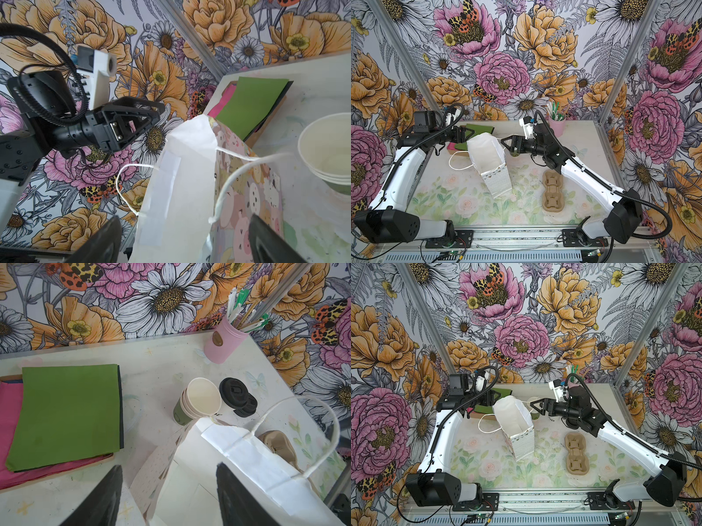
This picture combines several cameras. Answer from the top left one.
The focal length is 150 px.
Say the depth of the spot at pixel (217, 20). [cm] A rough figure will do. 55 cm.
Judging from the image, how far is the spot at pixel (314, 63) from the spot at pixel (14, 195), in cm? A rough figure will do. 73 cm.
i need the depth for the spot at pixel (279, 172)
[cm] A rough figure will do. 34 cm.
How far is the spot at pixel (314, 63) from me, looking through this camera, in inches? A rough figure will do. 16 in.
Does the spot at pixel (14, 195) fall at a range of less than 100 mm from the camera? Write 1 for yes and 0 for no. 0
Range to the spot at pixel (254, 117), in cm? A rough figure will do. 40 cm.
